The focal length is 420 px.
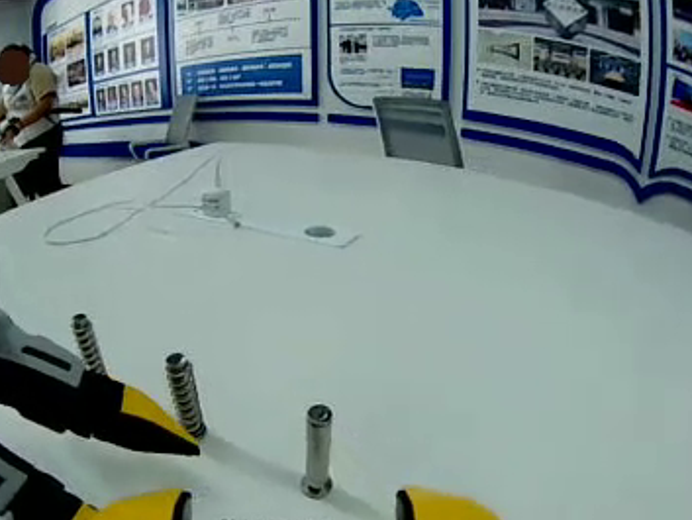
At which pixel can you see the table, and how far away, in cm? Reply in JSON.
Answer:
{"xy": [543, 365], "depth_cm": 30.2}

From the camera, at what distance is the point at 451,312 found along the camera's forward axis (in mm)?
372

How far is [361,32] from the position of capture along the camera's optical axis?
204.8 centimetres

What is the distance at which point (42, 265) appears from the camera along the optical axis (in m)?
0.432

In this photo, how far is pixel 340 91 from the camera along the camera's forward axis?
2.256 m

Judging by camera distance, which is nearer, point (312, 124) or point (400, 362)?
point (400, 362)

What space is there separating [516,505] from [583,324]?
0.785 feet

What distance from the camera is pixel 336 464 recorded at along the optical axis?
0.213m

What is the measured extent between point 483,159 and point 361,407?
2.050 meters

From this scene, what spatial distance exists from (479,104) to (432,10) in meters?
0.553

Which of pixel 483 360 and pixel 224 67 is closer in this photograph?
pixel 483 360

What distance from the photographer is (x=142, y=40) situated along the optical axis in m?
2.661

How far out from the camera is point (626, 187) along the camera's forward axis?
1.754 meters

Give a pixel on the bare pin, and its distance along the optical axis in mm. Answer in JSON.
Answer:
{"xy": [318, 450], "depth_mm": 177}

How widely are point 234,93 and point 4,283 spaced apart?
2.472 meters

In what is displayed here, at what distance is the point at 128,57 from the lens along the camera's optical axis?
2.782m

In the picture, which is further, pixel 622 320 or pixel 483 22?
pixel 483 22

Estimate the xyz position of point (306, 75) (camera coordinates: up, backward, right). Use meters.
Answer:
(1.109, -2.293, -0.207)

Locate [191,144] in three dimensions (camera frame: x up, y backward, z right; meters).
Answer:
(0.897, -2.877, -1.142)
